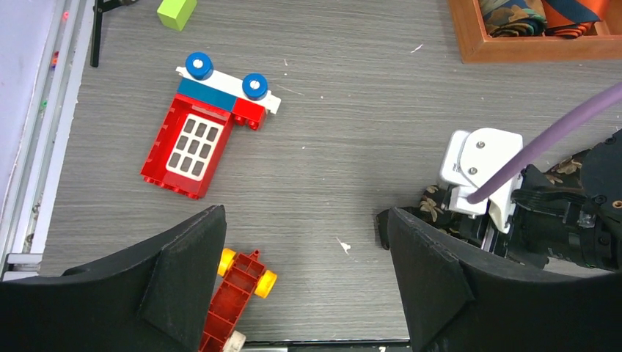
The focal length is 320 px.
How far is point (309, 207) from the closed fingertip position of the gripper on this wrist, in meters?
0.222

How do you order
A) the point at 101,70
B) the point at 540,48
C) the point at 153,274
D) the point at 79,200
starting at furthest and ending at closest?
the point at 540,48 → the point at 101,70 → the point at 79,200 → the point at 153,274

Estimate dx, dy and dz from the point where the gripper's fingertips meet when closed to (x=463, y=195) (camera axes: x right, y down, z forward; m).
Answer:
(0.107, -0.006, 0.068)

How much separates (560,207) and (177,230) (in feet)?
0.853

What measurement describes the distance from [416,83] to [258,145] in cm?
22.8

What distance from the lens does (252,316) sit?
1.100 ft

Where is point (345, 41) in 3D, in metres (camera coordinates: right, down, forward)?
(0.048, -0.186, 0.430)

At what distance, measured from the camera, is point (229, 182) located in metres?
0.366

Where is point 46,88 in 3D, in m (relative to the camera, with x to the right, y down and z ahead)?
(-0.310, -0.105, 0.368)

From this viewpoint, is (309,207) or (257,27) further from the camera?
(257,27)

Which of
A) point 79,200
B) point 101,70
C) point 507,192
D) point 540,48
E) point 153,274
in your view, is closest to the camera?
point 153,274

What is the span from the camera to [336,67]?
0.419m

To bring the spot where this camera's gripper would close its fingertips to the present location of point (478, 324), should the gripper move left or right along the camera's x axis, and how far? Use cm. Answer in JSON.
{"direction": "right", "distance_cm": 4.0}

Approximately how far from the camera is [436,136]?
41.1 centimetres

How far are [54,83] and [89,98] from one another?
4.5 cm

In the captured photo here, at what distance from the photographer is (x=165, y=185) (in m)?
0.331

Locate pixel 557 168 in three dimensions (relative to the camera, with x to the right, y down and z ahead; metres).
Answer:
(0.322, -0.013, 0.410)

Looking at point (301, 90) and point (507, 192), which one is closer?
point (507, 192)

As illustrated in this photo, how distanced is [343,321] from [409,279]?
0.840 ft

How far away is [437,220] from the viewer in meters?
0.317

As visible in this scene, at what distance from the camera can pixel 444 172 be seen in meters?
0.219

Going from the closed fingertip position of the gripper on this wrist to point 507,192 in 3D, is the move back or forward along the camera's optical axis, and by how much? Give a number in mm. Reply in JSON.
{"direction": "forward", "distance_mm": 89}

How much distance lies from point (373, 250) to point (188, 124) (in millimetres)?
262

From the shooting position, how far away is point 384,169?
39.2 centimetres

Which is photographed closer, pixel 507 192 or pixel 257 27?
pixel 507 192

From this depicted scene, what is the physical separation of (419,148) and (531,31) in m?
0.209

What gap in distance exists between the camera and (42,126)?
0.358m
